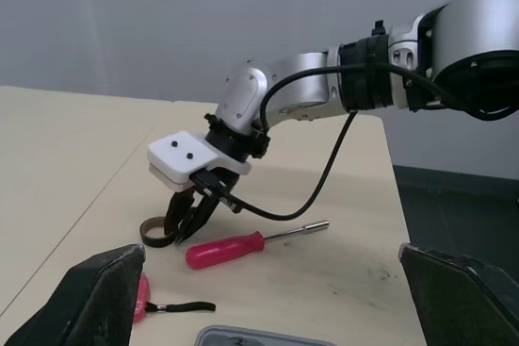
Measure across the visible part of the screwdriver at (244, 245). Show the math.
Physical size ≈ 17.0 cm
Endpoints: (185, 260), (329, 224)
Apparent size = √((329 − 185)² + (260 − 224)²) = 148 px
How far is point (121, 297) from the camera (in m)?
0.082
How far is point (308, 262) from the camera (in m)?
0.391
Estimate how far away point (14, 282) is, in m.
0.369
